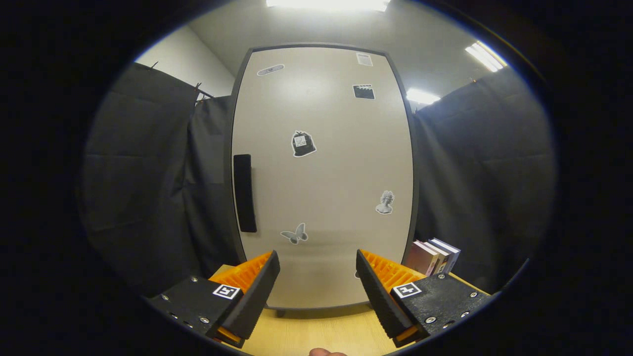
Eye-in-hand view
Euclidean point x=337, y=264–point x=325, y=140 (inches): 10.9
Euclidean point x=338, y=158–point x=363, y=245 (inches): 7.8
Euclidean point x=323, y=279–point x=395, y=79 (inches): 20.9
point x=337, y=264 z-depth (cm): 28.1
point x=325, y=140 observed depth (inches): 10.4
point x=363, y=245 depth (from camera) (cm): 28.0
